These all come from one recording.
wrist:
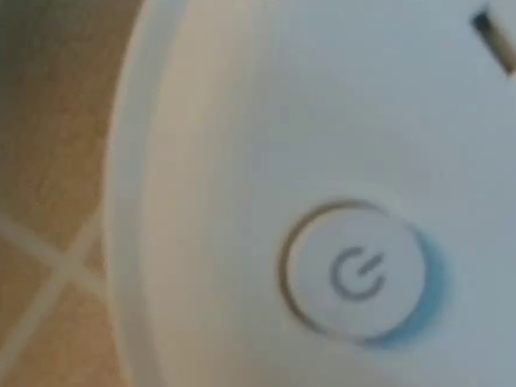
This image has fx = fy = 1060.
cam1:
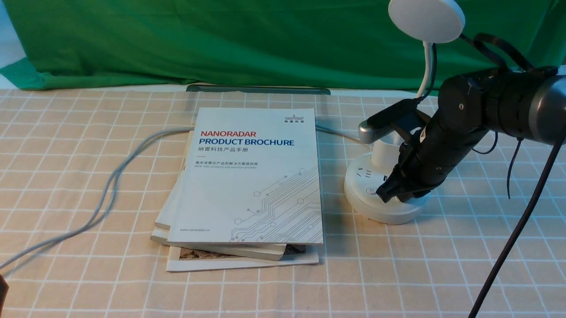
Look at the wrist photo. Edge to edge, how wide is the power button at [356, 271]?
about 1.5 cm

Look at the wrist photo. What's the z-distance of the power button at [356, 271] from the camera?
about 11.2 cm

